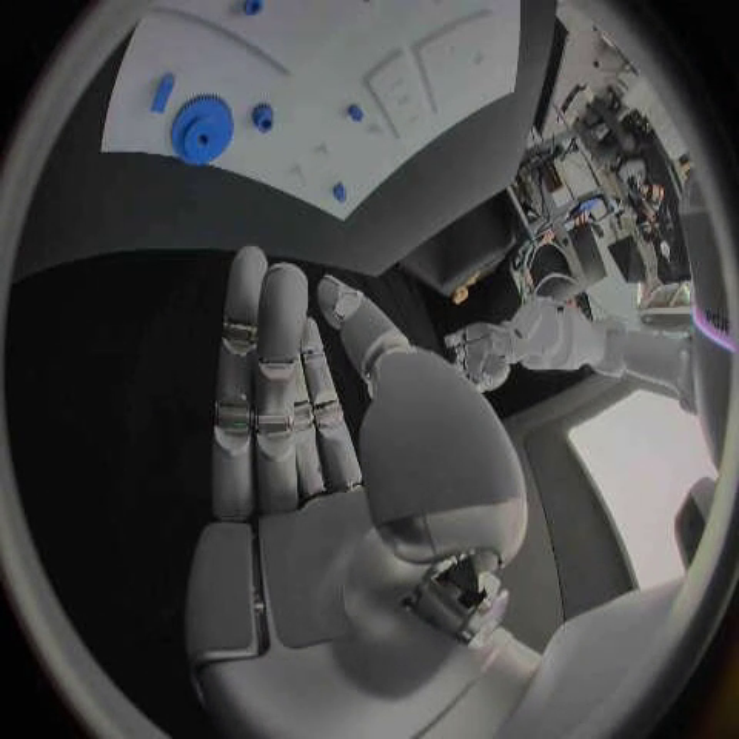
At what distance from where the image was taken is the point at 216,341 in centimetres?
50.1

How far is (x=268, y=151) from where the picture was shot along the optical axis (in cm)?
17.4

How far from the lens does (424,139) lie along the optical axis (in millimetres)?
253

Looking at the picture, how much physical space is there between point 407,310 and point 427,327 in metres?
0.629

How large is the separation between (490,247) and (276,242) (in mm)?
1303

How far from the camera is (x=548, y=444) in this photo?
1565 millimetres

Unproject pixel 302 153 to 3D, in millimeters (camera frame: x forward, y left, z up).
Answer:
(200, 79, 217)

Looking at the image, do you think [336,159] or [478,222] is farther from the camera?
[478,222]

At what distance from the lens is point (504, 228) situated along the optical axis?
40.34 inches

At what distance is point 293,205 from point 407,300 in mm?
1873

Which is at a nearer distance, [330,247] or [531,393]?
[330,247]

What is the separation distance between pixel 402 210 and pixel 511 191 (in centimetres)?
94.8

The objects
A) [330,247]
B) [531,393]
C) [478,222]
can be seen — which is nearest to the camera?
[330,247]

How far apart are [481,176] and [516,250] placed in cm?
105.6

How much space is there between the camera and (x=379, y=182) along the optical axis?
0.318 m

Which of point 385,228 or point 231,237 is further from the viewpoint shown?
point 385,228

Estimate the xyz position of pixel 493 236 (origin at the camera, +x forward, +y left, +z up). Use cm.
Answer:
(107.1, -81.1, 67.2)

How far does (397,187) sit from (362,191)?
0.089m

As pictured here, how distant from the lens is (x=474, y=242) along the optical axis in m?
1.136

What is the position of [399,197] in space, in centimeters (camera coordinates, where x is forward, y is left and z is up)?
(39.6, -7.4, 30.1)

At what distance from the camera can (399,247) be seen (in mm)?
642

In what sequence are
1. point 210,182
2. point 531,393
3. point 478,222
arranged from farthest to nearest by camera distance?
point 531,393, point 478,222, point 210,182

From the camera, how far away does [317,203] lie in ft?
0.975
